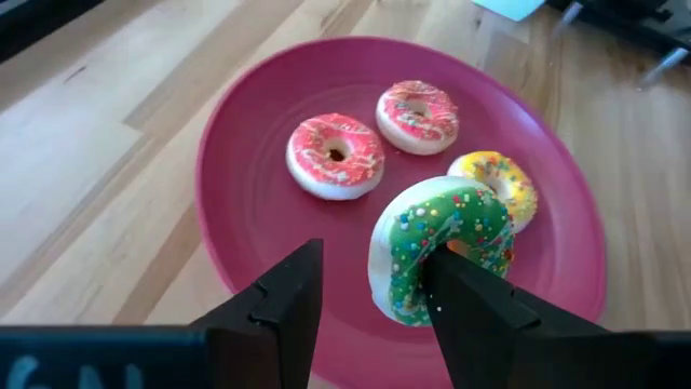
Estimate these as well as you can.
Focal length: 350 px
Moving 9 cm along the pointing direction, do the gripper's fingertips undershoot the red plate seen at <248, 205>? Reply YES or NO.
NO

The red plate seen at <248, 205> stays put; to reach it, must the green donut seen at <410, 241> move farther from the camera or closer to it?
farther

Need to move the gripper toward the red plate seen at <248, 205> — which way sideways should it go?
left

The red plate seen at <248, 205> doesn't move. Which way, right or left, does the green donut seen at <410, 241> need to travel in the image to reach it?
left

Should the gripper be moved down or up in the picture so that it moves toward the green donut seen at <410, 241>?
up

